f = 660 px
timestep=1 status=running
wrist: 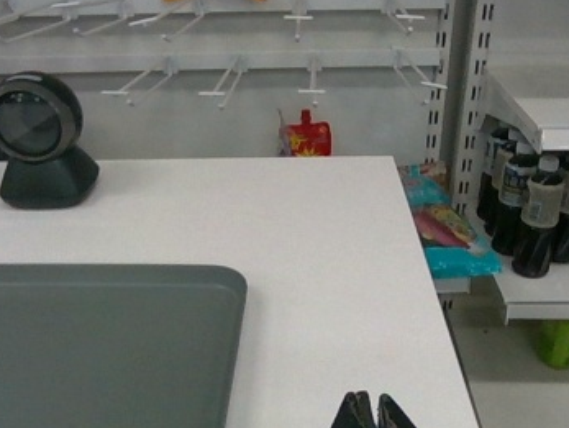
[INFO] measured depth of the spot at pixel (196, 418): 17 inches
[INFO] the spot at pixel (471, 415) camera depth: 17 inches
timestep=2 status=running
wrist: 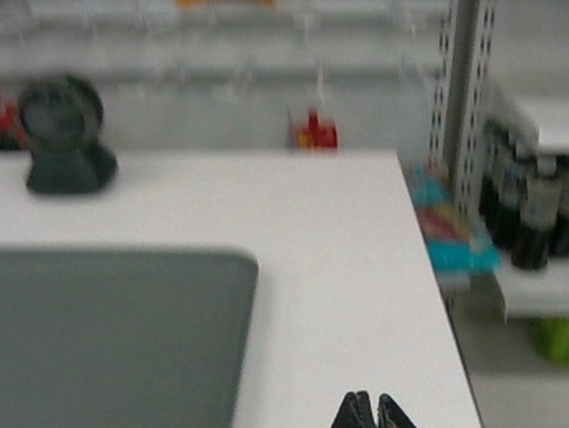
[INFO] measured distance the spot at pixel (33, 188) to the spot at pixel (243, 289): 13 inches
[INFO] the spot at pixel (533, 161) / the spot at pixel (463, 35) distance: 11 inches
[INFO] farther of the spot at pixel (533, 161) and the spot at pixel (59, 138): the spot at pixel (533, 161)
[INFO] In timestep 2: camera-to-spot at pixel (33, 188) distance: 30 inches
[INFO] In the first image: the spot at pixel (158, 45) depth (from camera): 47 inches
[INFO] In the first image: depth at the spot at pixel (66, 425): 17 inches
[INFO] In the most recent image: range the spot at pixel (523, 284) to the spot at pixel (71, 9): 37 inches
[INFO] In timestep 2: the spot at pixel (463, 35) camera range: 49 inches
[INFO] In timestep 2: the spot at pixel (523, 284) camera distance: 44 inches
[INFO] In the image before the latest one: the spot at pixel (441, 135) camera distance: 51 inches
